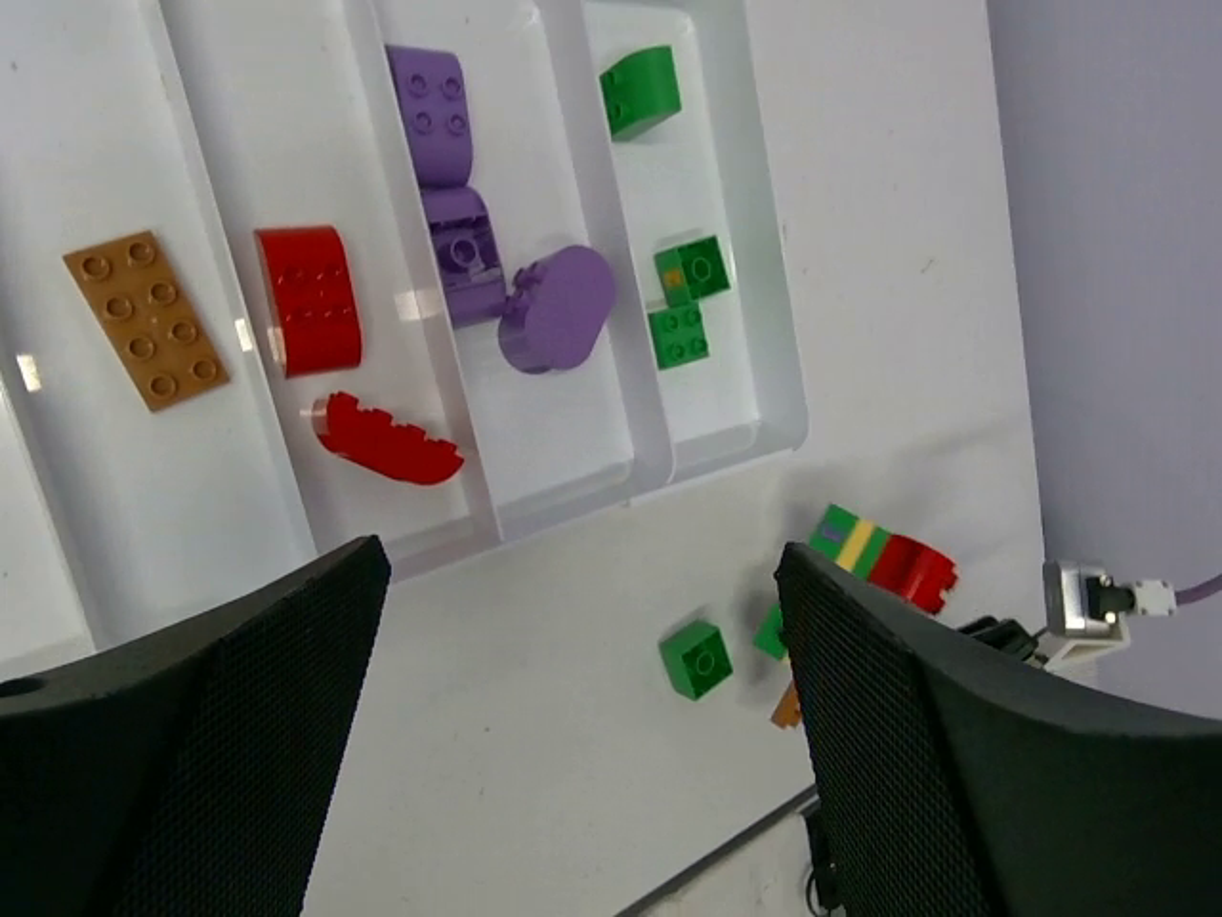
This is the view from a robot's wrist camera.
width (the loose green brick at [697, 660]) (m): 0.04
width (the orange-brown plate at [146, 319]) (m): 0.03
max dimension of the orange-brown plate at [146, 319] (m): 0.06
the orange-brown plate at [146, 319] depth (m): 0.28
